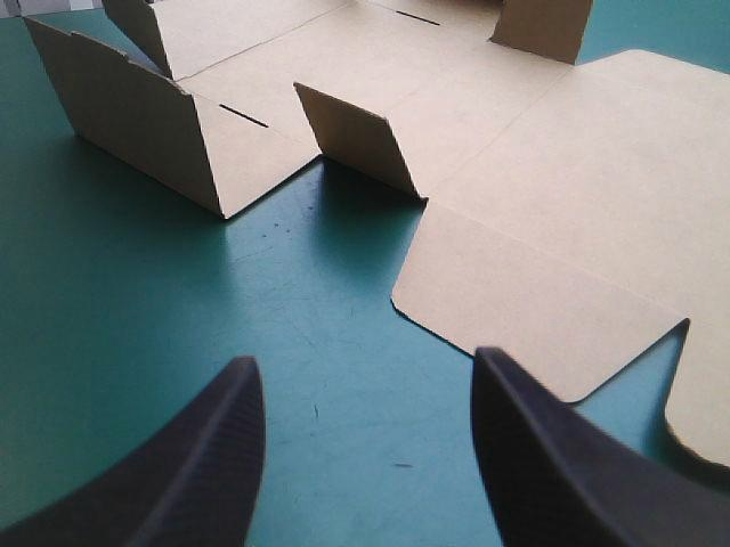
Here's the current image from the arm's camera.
What's the distance from my viewpoint to pixel x=681, y=94? A rough figure will do.
53 centimeters or so.
What's the distance from my viewpoint to pixel x=186, y=385? A rough figure will do.
31 centimeters or so.
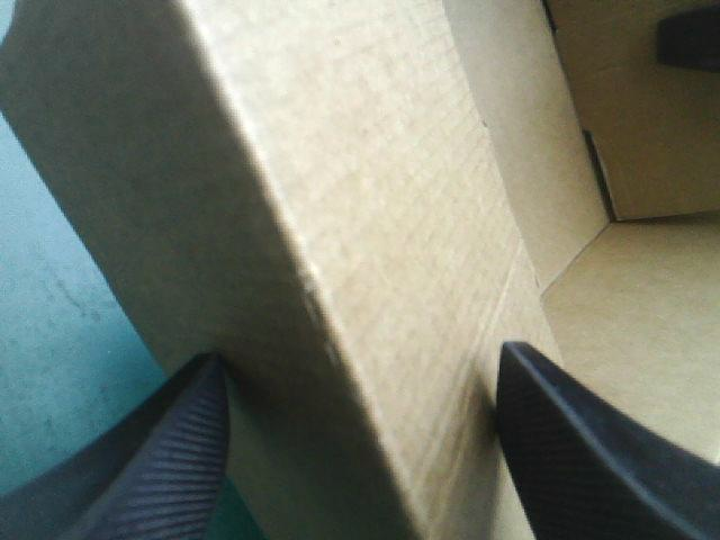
What's the distance from my viewpoint to pixel x=412, y=381? A rough figure will do.
10 centimeters or so.
What's the distance from my viewpoint to pixel x=369, y=224? A rough figure will do.
10 centimeters or so.
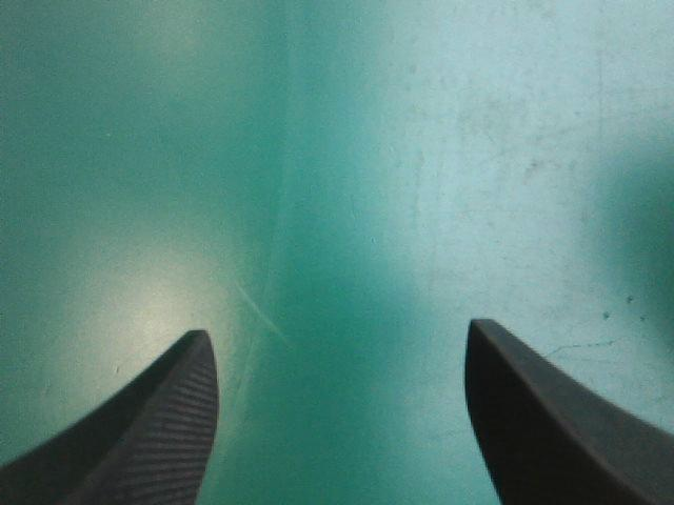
What's the distance from my viewpoint to pixel x=500, y=126? A rough figure will do.
26 centimeters or so.
What's the distance from my viewpoint to pixel x=530, y=395? A rough figure will do.
8 centimeters or so.
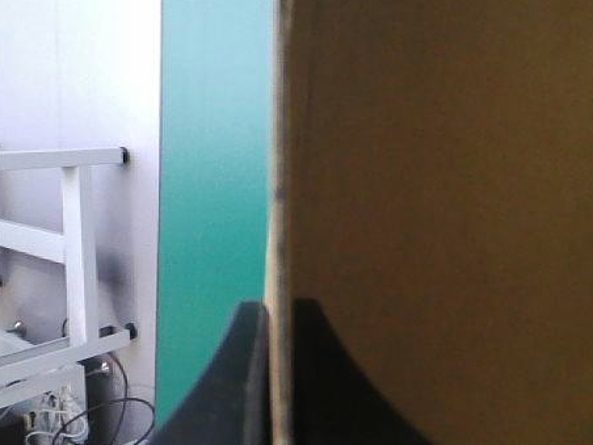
What's the distance from my viewpoint to pixel x=205, y=54? A rough figure will do.
47 centimeters or so.
What's the distance from my viewpoint to pixel x=26, y=386? A rough figure will do.
211 centimeters or so.
